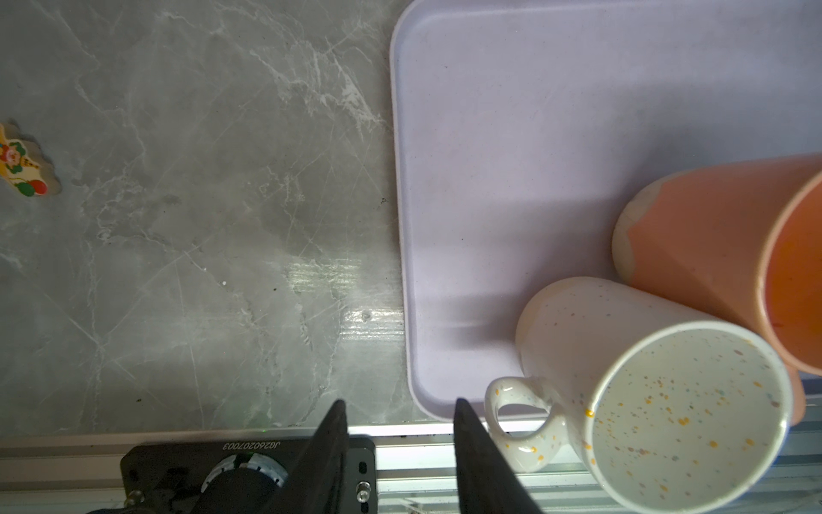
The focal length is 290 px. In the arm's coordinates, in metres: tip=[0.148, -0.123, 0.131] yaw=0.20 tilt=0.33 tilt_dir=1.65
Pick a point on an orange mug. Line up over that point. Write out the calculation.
Orange mug: at (712, 249)
Where the gripper would land: (395, 300)
Gap right in the image: about 0.145 m
Gap up in the image: about 0.046 m
Image right, in the arm's axes = (cos(yaw), sin(yaw)) = (cos(0.20), sin(0.20)) = (0.980, 0.199)
Image up, in the arm's axes = (-sin(yaw), cos(yaw)) = (-0.199, 0.980)
Move = gap right * image right + gap up * image up = 0.145 * (0.980, 0.199) + 0.046 * (-0.199, 0.980) = (0.133, 0.074) m
New position = tip + move = (0.148, -0.123) + (0.133, 0.074) = (0.281, -0.049) m
Length of the move = sqrt(0.133^2 + 0.074^2) = 0.152 m
Lined up already (within 0.02 m)? 0.152 >= 0.02, so no
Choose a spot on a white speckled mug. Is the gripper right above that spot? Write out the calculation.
White speckled mug: at (644, 401)
Where the gripper would land: (395, 300)
Gap right in the image: about 0.155 m
Gap up in the image: about -0.048 m
Image right, in the arm's axes = (cos(yaw), sin(yaw)) = (cos(0.20), sin(0.20)) = (0.980, 0.199)
Image up, in the arm's axes = (-sin(yaw), cos(yaw)) = (-0.199, 0.980)
Move = gap right * image right + gap up * image up = 0.155 * (0.980, 0.199) + (-0.048) * (-0.199, 0.980) = (0.161, -0.016) m
New position = tip + move = (0.148, -0.123) + (0.161, -0.016) = (0.309, -0.139) m
Length of the move = sqrt(0.161^2 + (-0.016)^2) = 0.162 m
Lined up (within 0.02 m)? 0.162 >= 0.02, so no
